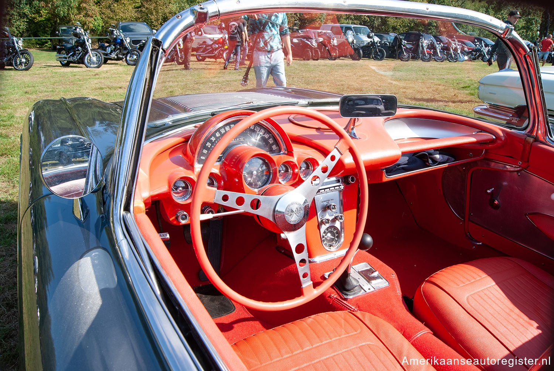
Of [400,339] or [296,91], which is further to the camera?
[296,91]

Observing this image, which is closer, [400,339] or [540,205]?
[400,339]

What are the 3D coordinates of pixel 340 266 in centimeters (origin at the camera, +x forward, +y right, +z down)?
(165, 27, 34)

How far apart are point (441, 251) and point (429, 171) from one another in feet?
1.92

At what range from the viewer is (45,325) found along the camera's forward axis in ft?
3.48

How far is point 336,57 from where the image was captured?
2.14 m

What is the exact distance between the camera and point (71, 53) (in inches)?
592

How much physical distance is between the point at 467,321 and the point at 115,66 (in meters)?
16.2

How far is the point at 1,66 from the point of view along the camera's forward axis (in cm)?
275

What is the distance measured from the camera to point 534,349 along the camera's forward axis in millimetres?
1524

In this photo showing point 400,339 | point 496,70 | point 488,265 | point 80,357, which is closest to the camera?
point 80,357

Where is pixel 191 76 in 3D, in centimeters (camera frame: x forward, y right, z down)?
(190, -41, -53)

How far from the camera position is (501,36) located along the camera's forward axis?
6.57ft

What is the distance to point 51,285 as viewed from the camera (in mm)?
1150

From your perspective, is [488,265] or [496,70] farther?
[496,70]

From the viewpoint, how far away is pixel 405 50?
2.16 m

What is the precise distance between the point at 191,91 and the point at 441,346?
1.71m

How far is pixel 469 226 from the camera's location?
270 cm

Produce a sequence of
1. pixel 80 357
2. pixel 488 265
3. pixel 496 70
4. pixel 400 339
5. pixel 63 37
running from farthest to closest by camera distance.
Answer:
pixel 63 37 → pixel 496 70 → pixel 488 265 → pixel 400 339 → pixel 80 357

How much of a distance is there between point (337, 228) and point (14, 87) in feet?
34.6

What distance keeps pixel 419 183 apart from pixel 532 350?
160 centimetres

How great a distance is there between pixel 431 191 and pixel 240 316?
65.9 inches

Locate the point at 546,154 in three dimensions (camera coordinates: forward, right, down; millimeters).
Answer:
(2145, 1477, -169)
